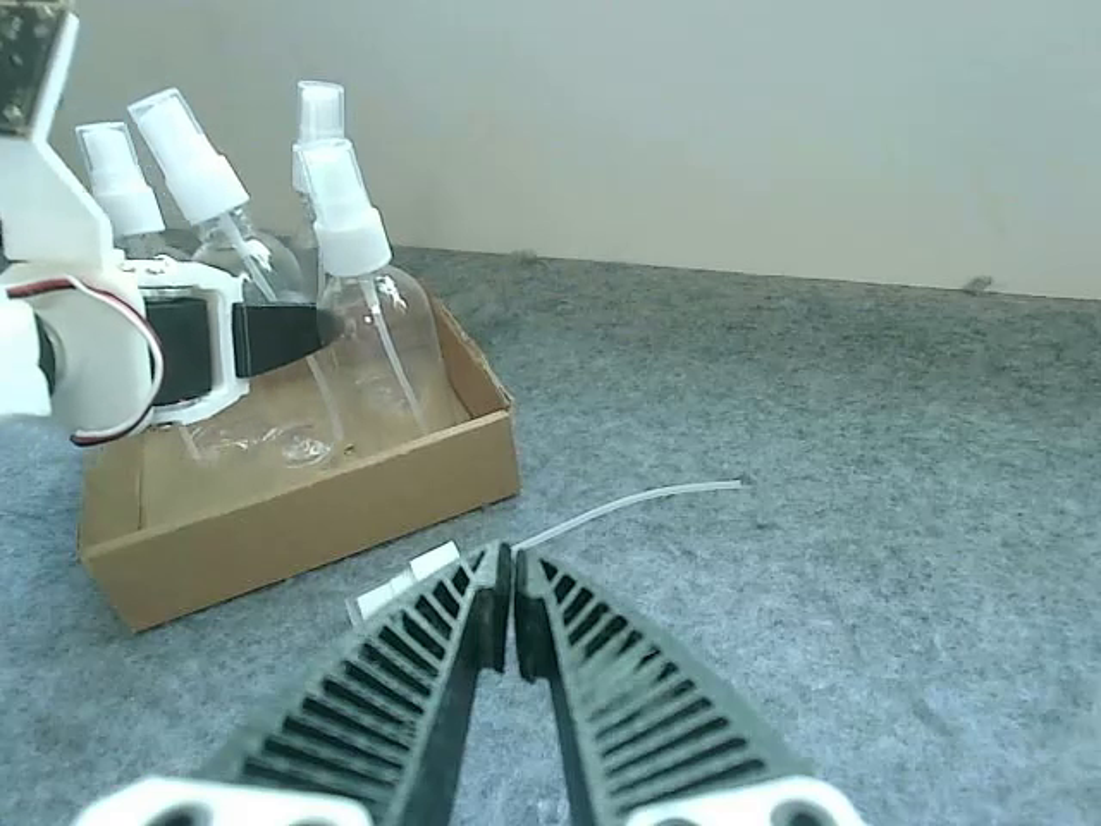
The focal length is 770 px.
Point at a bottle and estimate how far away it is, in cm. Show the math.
Pixel: (384, 360)
Endpoints: (320, 304), (411, 277)
Size in the image = sqrt((411 - 320)^2 + (304 - 277)^2) = 95 px
Physical size ≈ 3.4 cm
Distance from the camera = focal length * physical size / size in the image = 770 * 3.4 / 95 = 27.6 cm
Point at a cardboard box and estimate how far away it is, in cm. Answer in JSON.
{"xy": [166, 558], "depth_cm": 26.5}
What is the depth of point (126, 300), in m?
0.21
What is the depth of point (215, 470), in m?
0.35
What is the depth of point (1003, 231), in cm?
39.8
